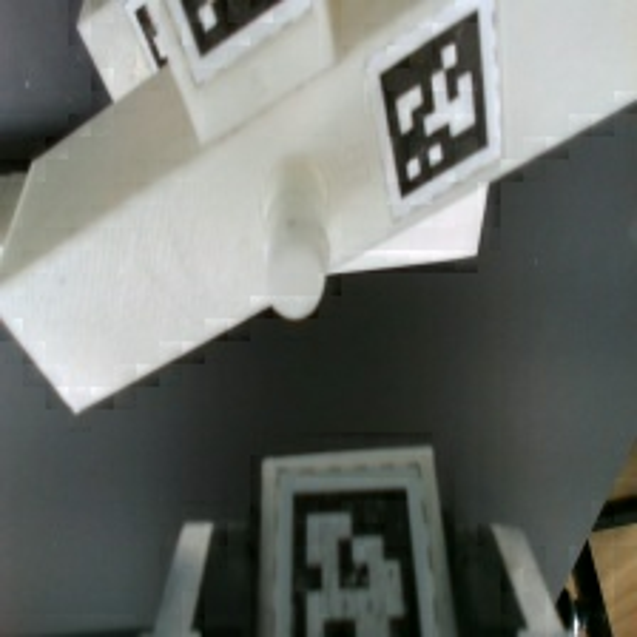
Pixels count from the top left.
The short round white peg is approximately 0.01 metres in width.
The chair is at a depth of 0.10 metres.
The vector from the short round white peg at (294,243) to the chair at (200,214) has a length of 0.03 metres.
